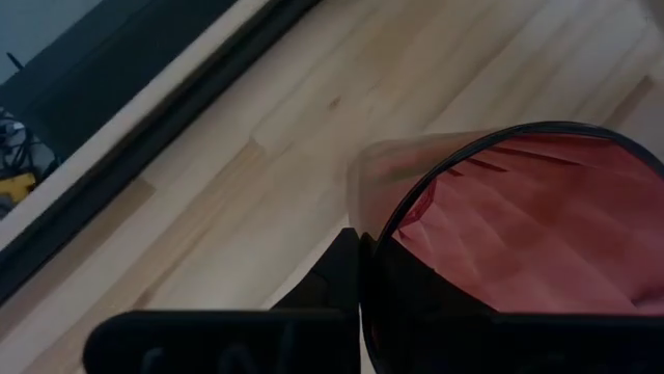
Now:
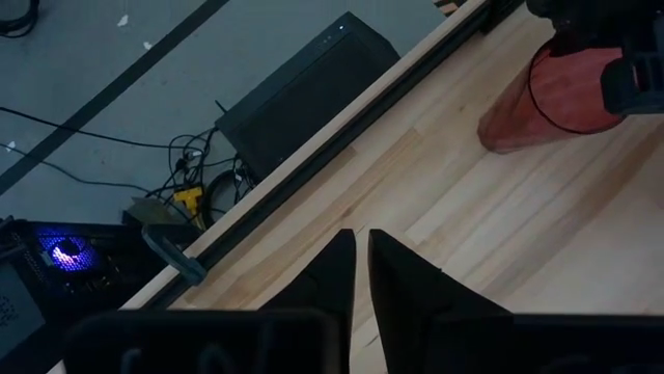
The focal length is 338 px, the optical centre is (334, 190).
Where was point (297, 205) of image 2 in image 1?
[47, 291]
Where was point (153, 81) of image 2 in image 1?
out of view
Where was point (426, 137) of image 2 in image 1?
[279, 154]
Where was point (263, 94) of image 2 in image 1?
[72, 49]
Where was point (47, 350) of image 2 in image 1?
out of view
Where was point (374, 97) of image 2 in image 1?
[177, 85]
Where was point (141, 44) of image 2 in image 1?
out of view
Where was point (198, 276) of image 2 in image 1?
out of view
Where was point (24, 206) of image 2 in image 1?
out of view
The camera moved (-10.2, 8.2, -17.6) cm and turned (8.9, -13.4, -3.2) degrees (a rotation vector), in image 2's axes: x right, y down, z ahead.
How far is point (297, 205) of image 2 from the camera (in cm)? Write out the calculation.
Match in image 1: (47, 291)
Lens distortion: small
With the camera's turn undone = (47, 291) rotated by (-8.9, 13.4, 3.2) degrees = (146, 318)
Disparity in x = 146 - 297 = -151 px
Pixels from centre = 146 - 334 = -188 px
Depth = (focal length * move right - pixels from centre * move ahead) / disparity = (338 * (-10.2) - (-188) * (-17.6)) / (-151) = (-3447.6 - 3308.8) / (-151) = -6756.4 / (-151) = 44.7 cm
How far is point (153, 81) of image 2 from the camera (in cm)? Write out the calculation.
Match in image 1: out of view, so can't triangulate
Depth ~ 142.9 cm
